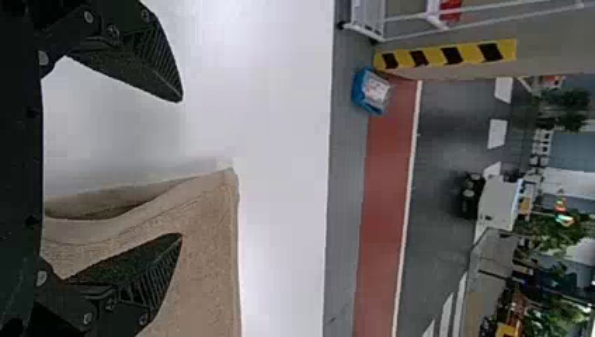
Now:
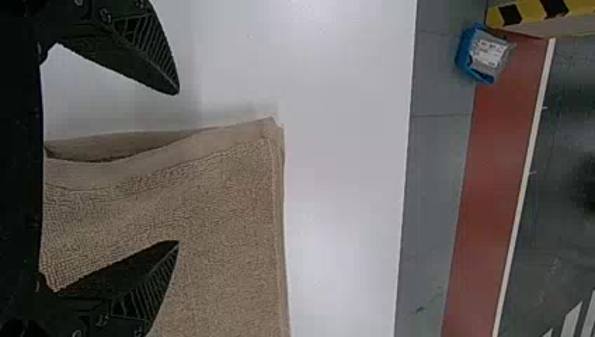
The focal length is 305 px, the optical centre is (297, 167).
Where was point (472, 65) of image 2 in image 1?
[364, 99]
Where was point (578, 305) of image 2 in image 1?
[450, 297]
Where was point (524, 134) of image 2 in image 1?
[405, 156]
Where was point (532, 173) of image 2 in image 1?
[413, 188]
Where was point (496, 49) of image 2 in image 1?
[381, 88]
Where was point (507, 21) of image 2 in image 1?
[388, 65]
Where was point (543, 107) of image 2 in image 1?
[418, 134]
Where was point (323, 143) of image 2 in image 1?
[267, 184]
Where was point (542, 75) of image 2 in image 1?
[415, 108]
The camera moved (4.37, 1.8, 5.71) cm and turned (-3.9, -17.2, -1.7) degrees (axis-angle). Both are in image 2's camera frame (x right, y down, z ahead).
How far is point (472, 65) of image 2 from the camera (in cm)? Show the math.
In image 1: (364, 99)
Lens distortion: small
Corrected for the turn = (364, 99) rotated by (3.9, 17.2, 1.7) degrees = (475, 70)
Disparity in y = 70 - 65 = 5 px, too small to triangulate
Depth by eye ≈ 158.3 cm
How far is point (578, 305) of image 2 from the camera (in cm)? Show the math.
In image 1: (450, 297)
Lens distortion: small
Corrected for the turn = (450, 297) rotated by (3.9, 17.2, 1.7) degrees = (577, 306)
Disparity in x = 577 - 578 = -1 px, too small to triangulate
Depth by eye ≈ 404.4 cm
